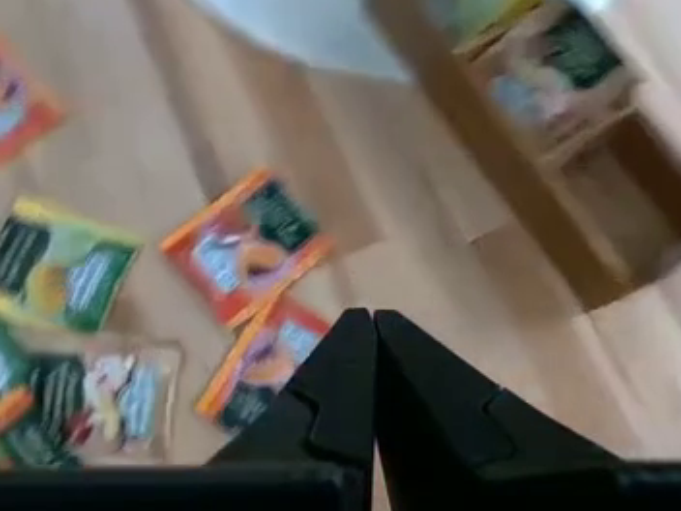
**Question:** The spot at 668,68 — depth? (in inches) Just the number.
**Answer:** 16.6

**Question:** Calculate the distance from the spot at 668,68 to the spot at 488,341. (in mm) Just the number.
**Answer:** 231

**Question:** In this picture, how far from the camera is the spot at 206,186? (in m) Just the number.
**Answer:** 0.367

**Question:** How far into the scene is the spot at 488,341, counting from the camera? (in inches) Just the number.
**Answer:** 14.0

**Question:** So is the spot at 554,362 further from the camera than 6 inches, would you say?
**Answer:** Yes.

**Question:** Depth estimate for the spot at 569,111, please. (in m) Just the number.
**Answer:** 0.348

